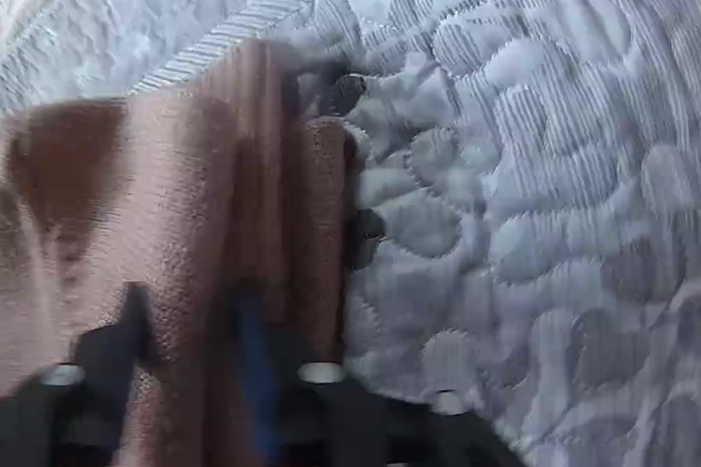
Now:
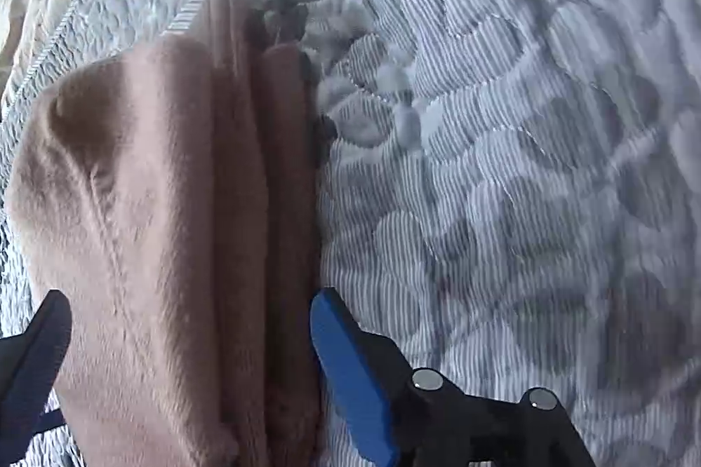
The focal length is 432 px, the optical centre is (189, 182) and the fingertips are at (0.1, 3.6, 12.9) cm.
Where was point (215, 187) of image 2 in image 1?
[221, 274]
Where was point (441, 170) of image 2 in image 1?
[508, 291]
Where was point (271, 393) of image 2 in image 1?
out of view
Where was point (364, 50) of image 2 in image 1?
[434, 146]
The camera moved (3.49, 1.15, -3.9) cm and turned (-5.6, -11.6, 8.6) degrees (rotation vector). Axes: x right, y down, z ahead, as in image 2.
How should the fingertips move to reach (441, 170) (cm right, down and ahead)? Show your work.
Same point in image 1: (508, 291)
Lens distortion: too large to triangulate
Estimated depth ~ 11.3 cm
Right of the camera ~ 7.5 cm
Down from the camera ~ -0.4 cm
Offset = (right, down, depth) - fingertips = (7.5, -0.4, 11.3) - (0.1, 3.6, 12.9) = (7.4, -4.0, -1.6) cm
Between the fingers? no
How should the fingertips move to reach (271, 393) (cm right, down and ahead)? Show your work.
Same point in image 1: out of view, so can't triangulate
Estimated depth ~ 14.6 cm
Right of the camera ~ 3.1 cm
Down from the camera ~ 7.9 cm
Offset = (right, down, depth) - fingertips = (3.1, 7.9, 14.6) - (0.1, 3.6, 12.9) = (3.0, 4.3, 1.7) cm
Between the fingers? no
